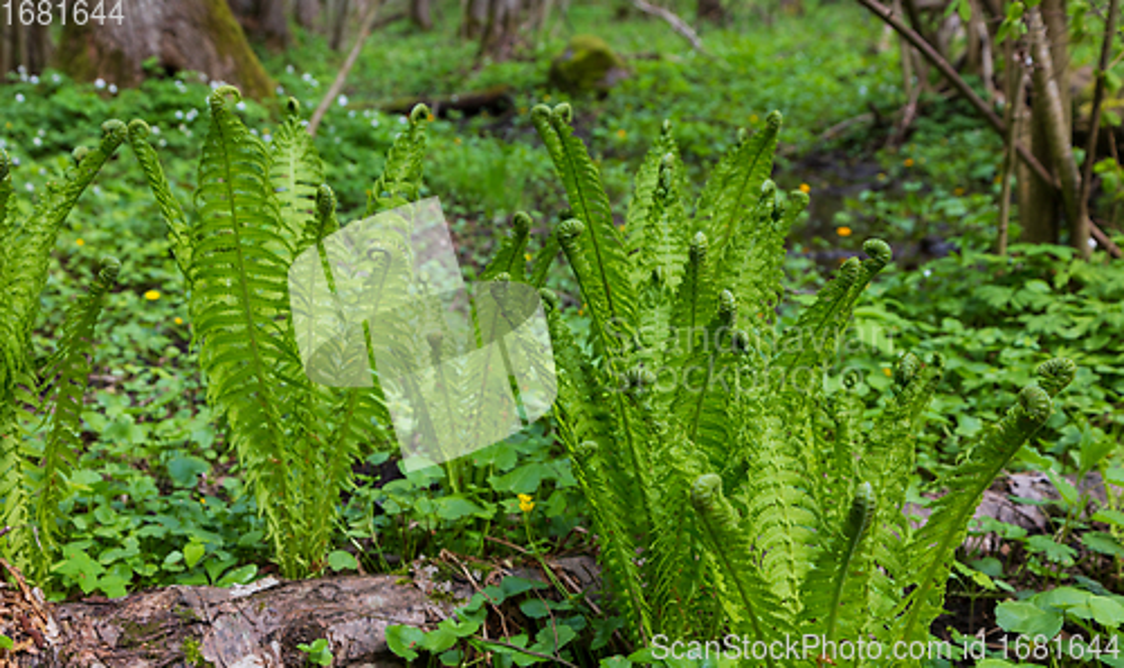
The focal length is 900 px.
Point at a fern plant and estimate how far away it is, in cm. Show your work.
Location: (745, 417)
Opposite edges: (560, 106), (884, 642)
Apparent size = √((884 - 560)² + (642 - 106)²) = 626 px
True size ≈ 83.1 cm
Depth = focal length · true size / apparent size = 900 · 83.1 / 626 = 119.5 cm
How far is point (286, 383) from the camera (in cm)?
135.0
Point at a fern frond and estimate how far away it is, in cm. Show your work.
Location: (246, 302)
Opposite edges: (223, 86), (286, 567)
Apparent size = √((286 - 223)² + (567 - 86)²) = 485 px
True size ≈ 68.9 cm
Depth = focal length · true size / apparent size = 900 · 68.9 / 485 = 127.9 cm
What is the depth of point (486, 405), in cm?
148.3
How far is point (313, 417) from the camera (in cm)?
131.0
